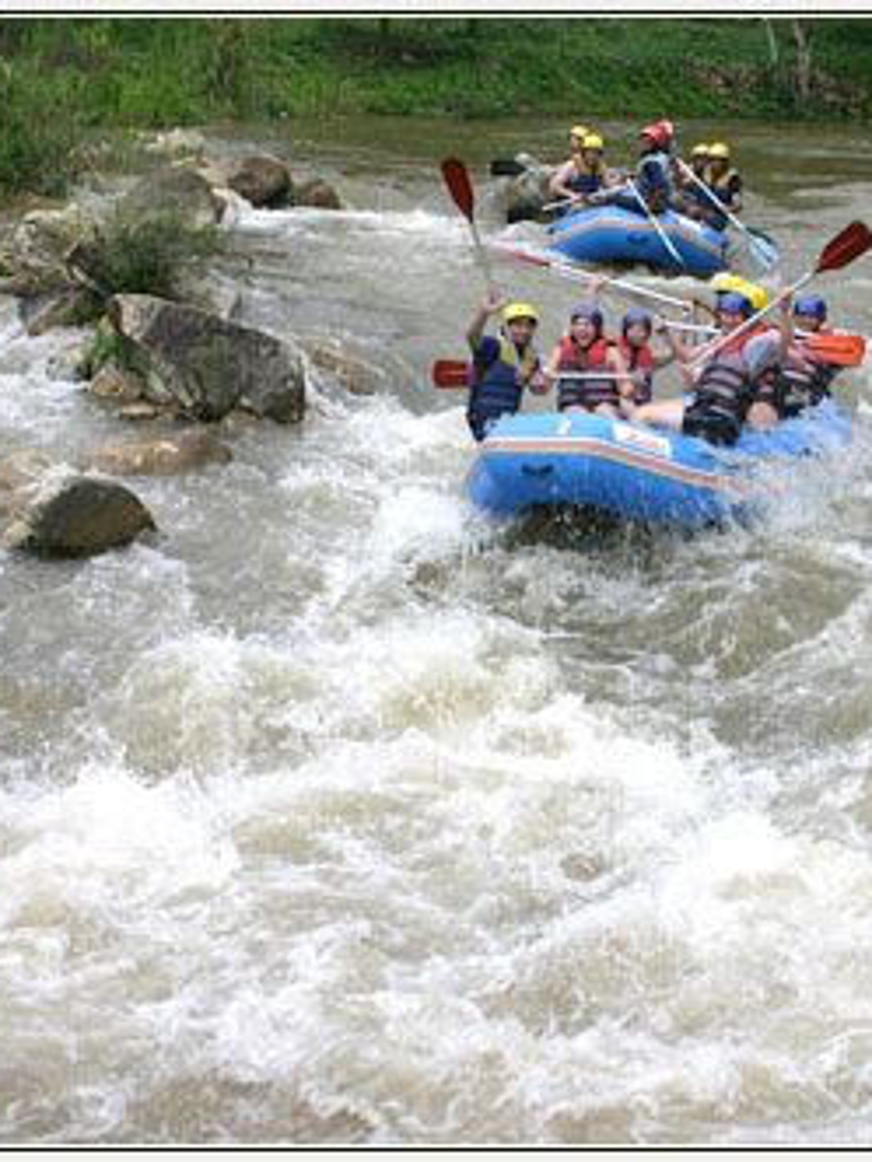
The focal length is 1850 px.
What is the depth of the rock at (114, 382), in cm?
1163.3
